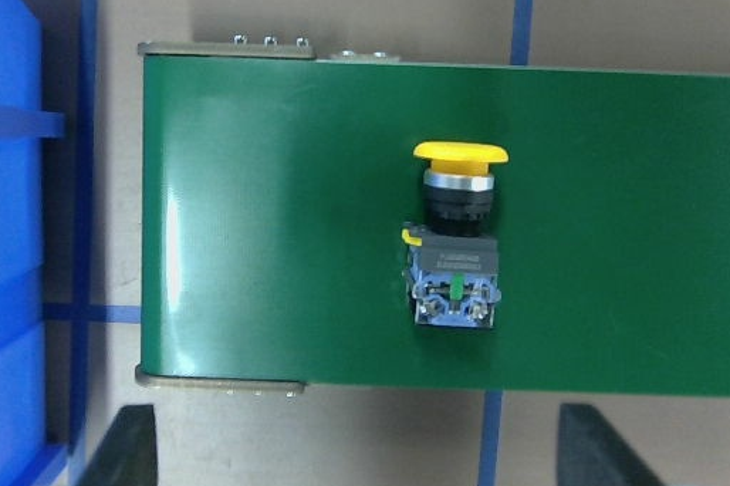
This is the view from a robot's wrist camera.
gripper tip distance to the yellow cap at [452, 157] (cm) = 16
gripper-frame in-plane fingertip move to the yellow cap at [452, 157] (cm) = right by 5 / up by 5
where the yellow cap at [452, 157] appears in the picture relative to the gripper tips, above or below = above
